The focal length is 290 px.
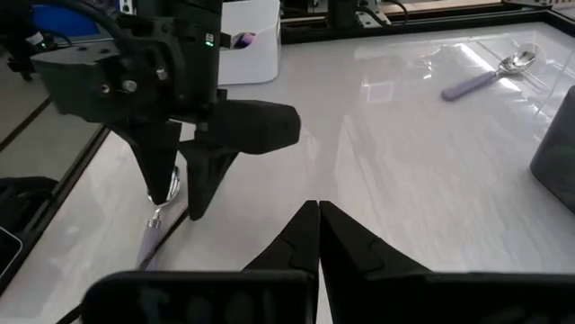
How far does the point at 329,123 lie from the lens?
1.194ft

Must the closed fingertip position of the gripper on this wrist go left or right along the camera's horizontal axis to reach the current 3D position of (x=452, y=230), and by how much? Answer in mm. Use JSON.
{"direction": "right", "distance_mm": 127}

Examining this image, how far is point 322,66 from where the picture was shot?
1.555ft

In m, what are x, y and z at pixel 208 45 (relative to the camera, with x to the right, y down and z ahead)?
(-0.053, -0.077, 0.188)

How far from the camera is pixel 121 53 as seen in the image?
0.484ft

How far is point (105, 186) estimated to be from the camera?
0.31m

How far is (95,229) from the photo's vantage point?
0.892 feet

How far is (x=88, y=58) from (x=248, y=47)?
0.909 ft

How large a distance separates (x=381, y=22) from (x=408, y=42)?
6.6cm

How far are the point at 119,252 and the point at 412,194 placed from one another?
0.885 feet

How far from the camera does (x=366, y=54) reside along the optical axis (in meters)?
0.49

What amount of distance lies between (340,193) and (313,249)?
0.22m

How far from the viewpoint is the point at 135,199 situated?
29.5cm

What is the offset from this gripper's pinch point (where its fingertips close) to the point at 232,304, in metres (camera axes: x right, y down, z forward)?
(-0.018, -0.002, -0.074)

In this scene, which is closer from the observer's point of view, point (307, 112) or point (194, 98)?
point (194, 98)

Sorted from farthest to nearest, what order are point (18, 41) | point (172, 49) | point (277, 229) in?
1. point (18, 41)
2. point (277, 229)
3. point (172, 49)

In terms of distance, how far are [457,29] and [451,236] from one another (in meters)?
0.47

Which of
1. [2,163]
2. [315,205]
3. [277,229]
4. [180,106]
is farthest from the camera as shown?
[2,163]

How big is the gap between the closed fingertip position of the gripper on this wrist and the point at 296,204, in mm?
169

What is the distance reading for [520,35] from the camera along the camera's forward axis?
50.5 cm

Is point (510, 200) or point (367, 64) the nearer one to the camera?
point (510, 200)

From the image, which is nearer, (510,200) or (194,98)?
(194,98)

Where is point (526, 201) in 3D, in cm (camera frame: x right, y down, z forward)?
(21.4, 3.3, 26.2)

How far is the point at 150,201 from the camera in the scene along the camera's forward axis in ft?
0.95

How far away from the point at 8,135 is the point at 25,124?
10.6 centimetres

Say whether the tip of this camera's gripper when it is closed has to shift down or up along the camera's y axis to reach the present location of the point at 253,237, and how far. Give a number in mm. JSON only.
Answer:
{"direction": "down", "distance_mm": 44}

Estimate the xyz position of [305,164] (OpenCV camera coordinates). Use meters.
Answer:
(0.017, -0.001, 0.315)
